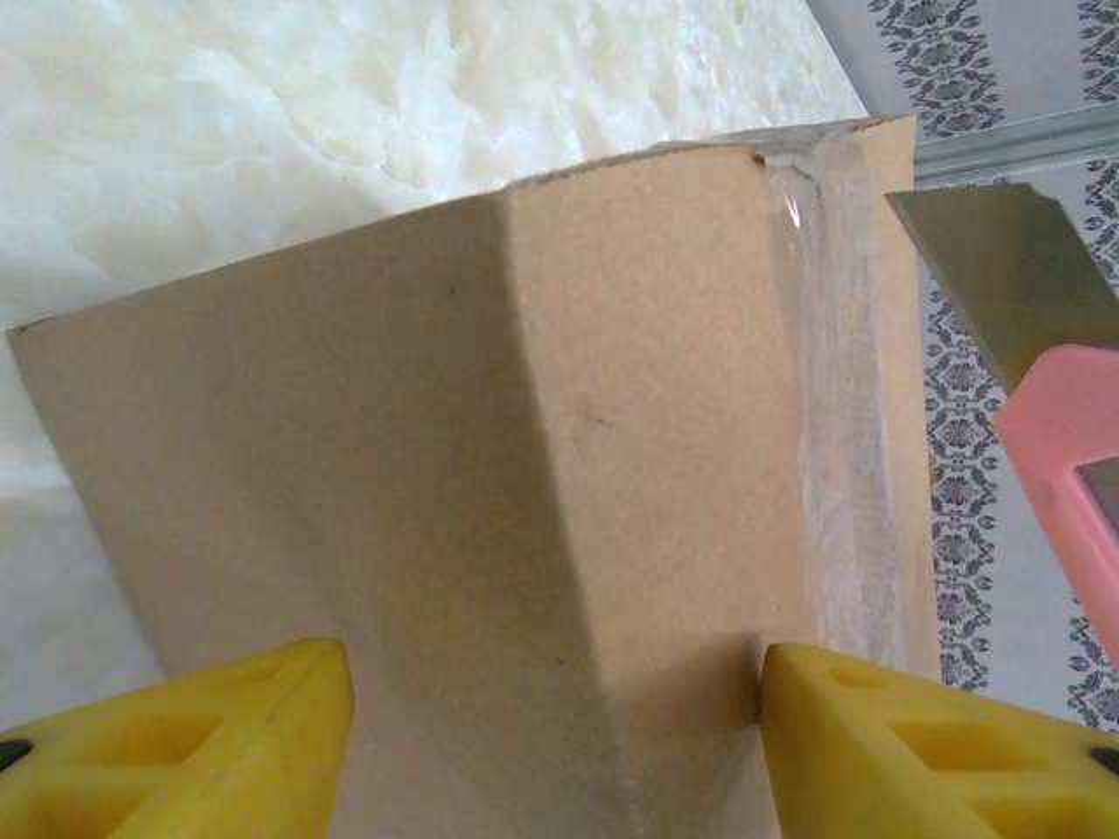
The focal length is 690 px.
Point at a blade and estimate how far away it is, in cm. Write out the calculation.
Position in the image: (1004, 252)
Edge pixels: (952, 301), (1073, 227)
Apparent span = √((1073 - 952)² + (301 - 227)²) = 142 px
Real span ≈ 2.0 cm
Depth = focal length × real span / apparent span = 690 × 2.0 / 142 = 9.7 cm
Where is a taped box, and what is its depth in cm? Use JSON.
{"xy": [565, 437], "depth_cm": 6.9}
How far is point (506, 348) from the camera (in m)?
0.066
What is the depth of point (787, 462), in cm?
10.1
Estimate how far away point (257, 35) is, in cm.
20.6
